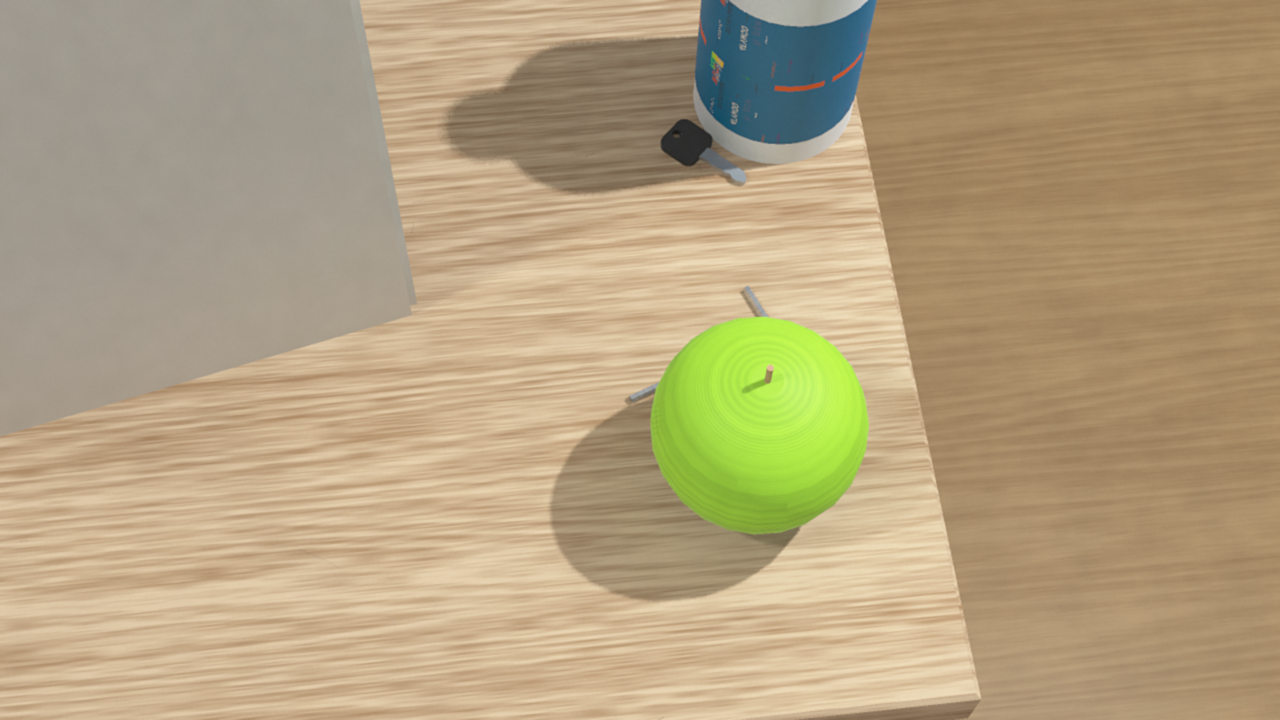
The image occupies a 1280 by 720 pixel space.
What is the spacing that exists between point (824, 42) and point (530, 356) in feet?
0.558

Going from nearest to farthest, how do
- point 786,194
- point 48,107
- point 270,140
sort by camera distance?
1. point 48,107
2. point 270,140
3. point 786,194

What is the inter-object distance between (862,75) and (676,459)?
3.650 ft

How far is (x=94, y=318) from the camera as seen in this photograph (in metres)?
0.632

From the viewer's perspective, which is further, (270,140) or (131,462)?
(131,462)

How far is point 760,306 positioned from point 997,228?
938mm

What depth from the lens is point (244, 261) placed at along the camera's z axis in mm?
633

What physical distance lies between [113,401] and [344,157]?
0.163 m

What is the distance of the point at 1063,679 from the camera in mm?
1410

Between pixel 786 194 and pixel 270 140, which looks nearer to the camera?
pixel 270 140

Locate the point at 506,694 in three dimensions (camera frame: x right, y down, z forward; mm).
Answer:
(-49, 123, 639)

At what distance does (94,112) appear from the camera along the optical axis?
534 mm

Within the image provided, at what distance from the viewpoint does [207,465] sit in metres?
0.678

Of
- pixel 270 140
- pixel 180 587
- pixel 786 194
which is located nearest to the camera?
pixel 270 140

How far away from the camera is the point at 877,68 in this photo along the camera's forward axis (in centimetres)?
168.0

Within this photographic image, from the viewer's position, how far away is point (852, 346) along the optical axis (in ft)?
2.321

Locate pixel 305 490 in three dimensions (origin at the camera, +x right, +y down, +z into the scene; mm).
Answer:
(-129, 50, 674)

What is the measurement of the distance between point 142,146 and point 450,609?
0.208 metres

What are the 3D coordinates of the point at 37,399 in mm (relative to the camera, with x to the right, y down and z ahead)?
(-231, 15, 667)

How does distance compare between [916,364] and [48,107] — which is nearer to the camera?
[48,107]

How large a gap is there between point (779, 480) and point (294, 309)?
202 mm

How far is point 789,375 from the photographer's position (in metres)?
0.618

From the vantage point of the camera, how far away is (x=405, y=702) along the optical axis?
2.090 feet
